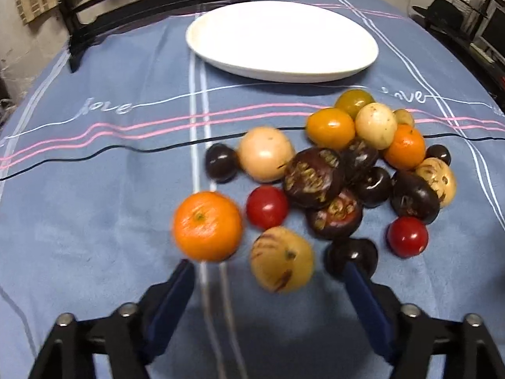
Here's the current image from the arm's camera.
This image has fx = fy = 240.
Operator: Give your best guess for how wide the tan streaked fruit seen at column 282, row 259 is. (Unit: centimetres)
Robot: It's about 4 centimetres across.
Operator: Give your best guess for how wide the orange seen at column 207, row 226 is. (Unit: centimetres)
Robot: It's about 4 centimetres across.
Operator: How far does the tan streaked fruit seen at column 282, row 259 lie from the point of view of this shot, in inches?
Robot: 5 inches, roughly.
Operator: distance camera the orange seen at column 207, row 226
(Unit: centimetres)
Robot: I'd say 14 centimetres.
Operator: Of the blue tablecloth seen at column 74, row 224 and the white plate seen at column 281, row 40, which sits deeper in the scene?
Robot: The white plate sits farther back.
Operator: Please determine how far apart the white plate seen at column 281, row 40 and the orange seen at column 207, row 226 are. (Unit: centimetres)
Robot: Looks like 29 centimetres.
